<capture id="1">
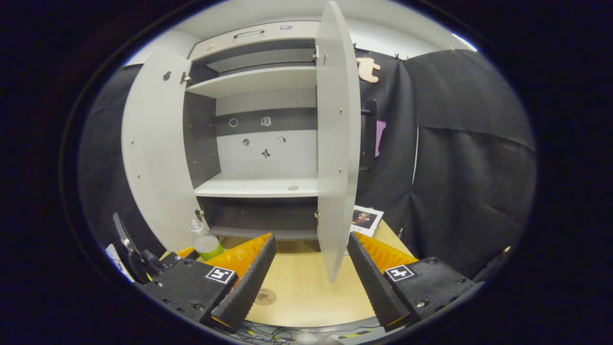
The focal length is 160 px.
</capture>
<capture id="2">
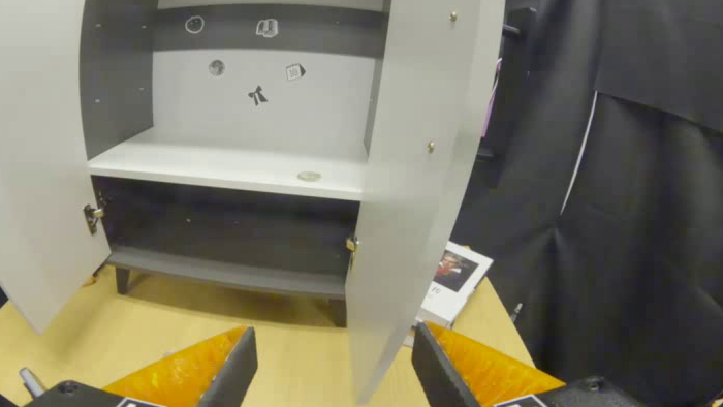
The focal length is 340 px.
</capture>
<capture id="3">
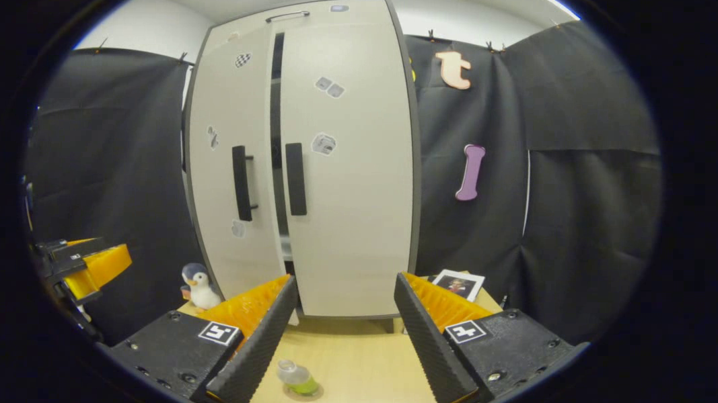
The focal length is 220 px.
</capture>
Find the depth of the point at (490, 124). around 86 centimetres
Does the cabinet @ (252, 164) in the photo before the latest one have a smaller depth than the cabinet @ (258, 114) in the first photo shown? yes
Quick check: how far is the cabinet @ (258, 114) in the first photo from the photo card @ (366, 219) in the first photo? around 75 centimetres
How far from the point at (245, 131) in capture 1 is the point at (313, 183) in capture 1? around 43 centimetres
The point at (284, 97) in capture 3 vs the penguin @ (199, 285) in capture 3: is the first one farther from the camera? no
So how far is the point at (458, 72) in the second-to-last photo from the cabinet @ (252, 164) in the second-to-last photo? around 41 centimetres
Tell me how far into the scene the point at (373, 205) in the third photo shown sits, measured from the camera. around 41 centimetres
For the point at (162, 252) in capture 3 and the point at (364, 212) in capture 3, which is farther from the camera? the point at (162, 252) in capture 3
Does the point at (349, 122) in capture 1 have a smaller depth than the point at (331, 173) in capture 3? yes
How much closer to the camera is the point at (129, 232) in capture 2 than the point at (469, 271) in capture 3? 46 centimetres
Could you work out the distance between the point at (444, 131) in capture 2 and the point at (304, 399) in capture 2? around 53 centimetres
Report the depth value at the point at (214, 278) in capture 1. around 6 centimetres
